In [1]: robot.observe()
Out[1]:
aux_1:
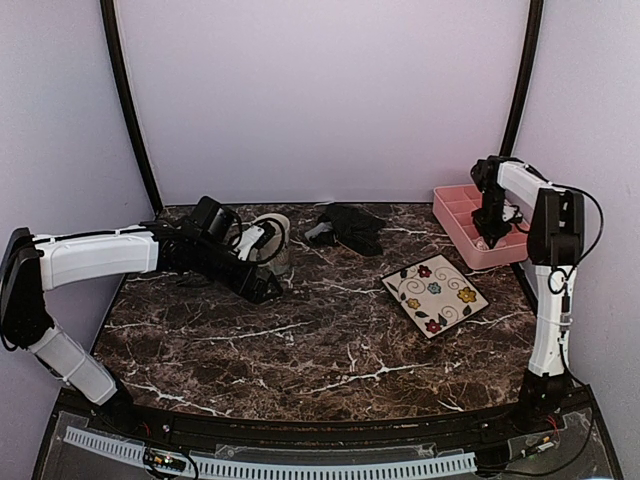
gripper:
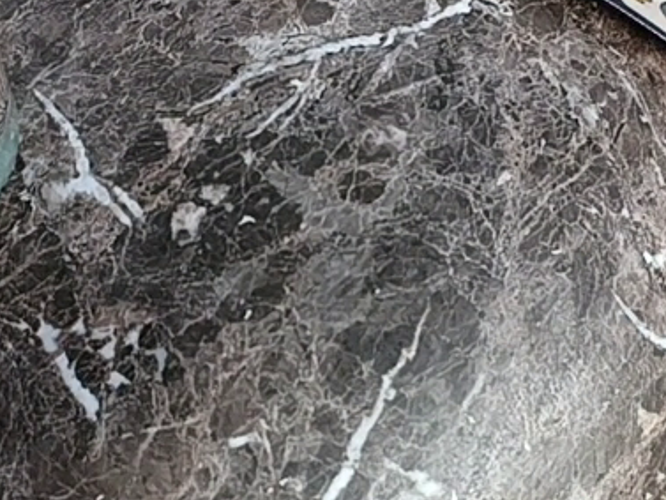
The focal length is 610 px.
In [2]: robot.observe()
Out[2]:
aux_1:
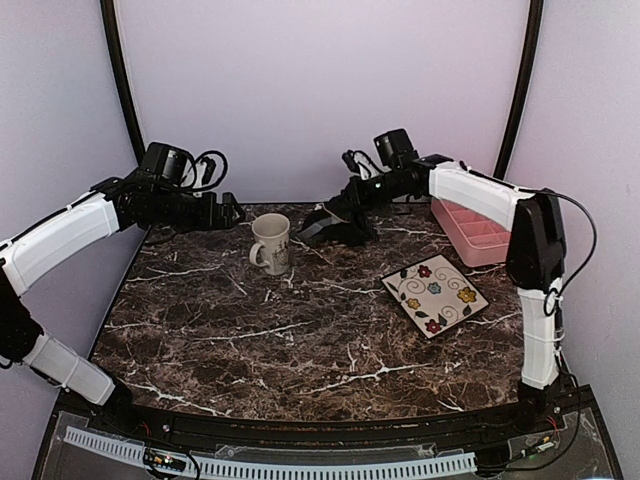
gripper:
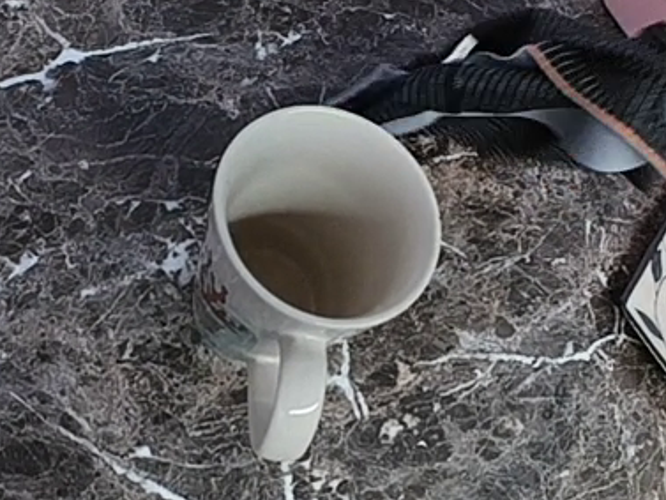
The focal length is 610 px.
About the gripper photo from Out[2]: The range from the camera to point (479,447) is 365 millimetres.
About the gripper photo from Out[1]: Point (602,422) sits 245 millimetres from the camera.
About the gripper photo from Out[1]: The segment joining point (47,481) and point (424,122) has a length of 207 millimetres.
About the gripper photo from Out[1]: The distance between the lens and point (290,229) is 230 millimetres.
